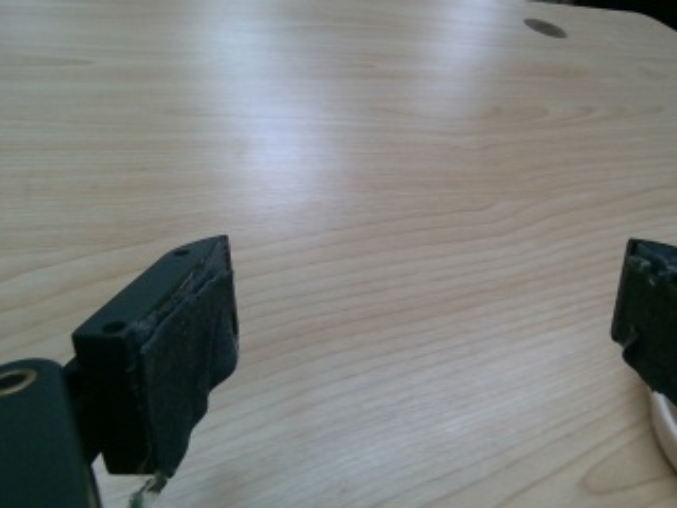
Q: How far away does pixel <11, 223> sit from the point where this was shot, in centimetres?
A: 17.7
Q: In this picture, how far from the camera is pixel <174, 352>, in centimetres?
A: 7.4
Q: How far off is pixel <436, 331> from whoever took this picture, in centimetres?
A: 17.1
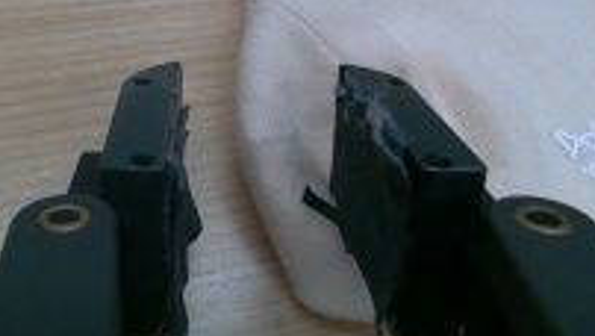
Q: How far away does pixel <290, 219> sit from the point where this was shot, in centimetres?
A: 9.8
Q: In this picture, how far from the camera is pixel <440, 178>, in centimetres?
A: 7.4
Q: How far off is pixel <148, 266> from whoever took this picture, in centimetres?
A: 7.4
